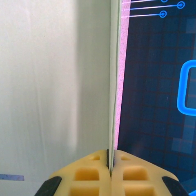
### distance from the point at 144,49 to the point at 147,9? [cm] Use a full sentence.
A straight line from the point at 144,49 to the point at 147,9 would be 10.1 centimetres long.

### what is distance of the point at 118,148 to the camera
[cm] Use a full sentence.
From the lens, the point at 118,148 is about 44.9 centimetres away.

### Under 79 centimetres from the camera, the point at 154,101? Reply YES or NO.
YES

